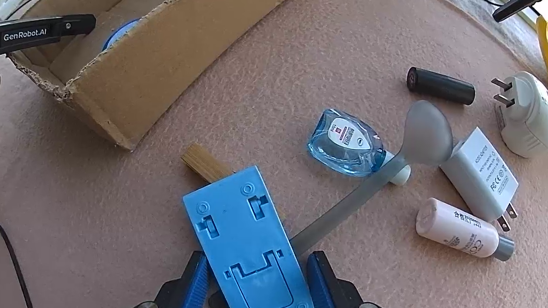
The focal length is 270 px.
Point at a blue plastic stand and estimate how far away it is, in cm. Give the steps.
Pixel: (233, 215)
Edge pixels: (214, 274), (288, 241)
Apparent span = √((288 − 214)² + (274 − 241)²) = 81 px
Actual span ≈ 3.6 cm
Depth = focal length × actual span / apparent span = 270 × 3.6 / 81 = 12.0 cm
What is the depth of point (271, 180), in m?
0.138
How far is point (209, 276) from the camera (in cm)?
12.5
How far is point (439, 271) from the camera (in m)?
0.119
